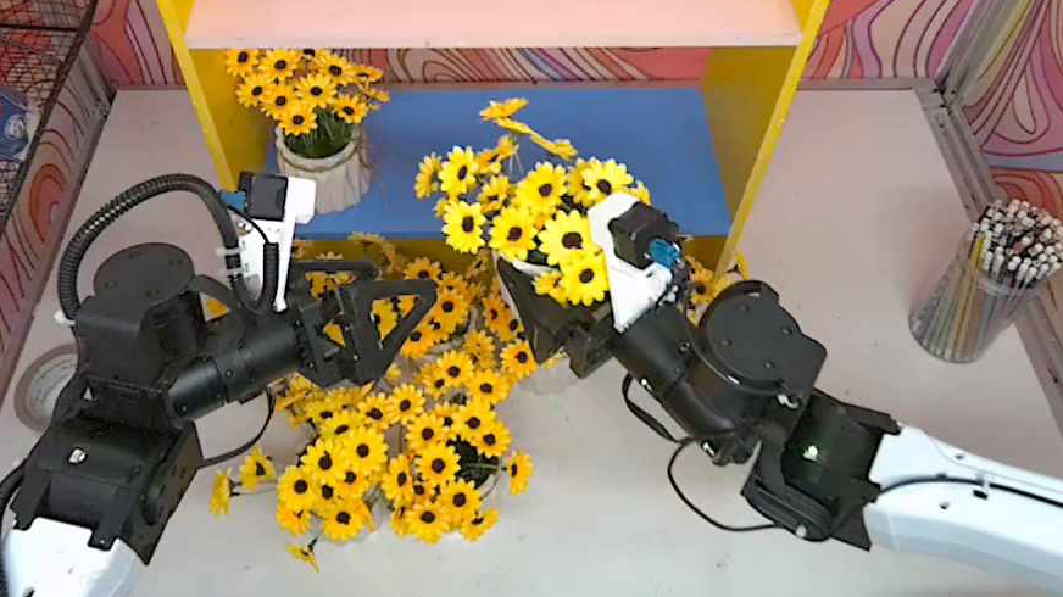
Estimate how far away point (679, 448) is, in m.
0.570
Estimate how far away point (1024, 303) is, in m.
0.881
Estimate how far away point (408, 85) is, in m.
1.269
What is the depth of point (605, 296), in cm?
59.8
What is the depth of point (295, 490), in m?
0.732
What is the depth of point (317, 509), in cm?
74.1
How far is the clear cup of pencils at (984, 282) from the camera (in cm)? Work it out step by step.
Actual size ≈ 20.9 cm
Edges: (921, 357), (1046, 208)
Size in the image = √((1046 − 921)² + (357 − 208)²) = 194 px
Focal length ≈ 890 px
Depth = focal length × actual size ÷ size in the image = 890 × 20.9 ÷ 194 = 95.9 cm
